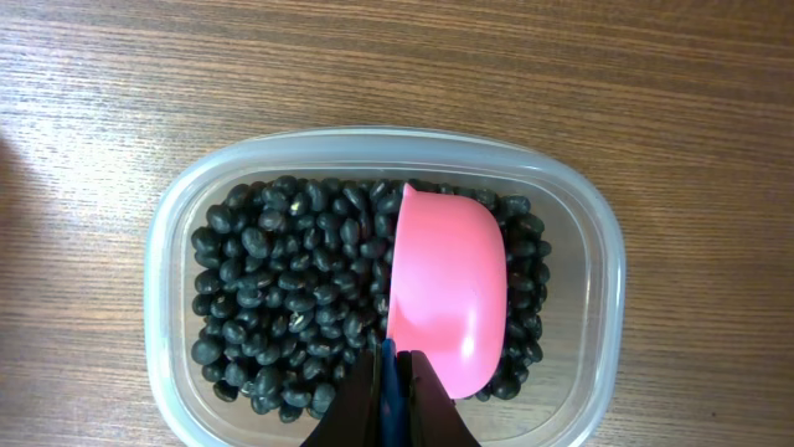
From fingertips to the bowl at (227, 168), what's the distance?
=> 3in
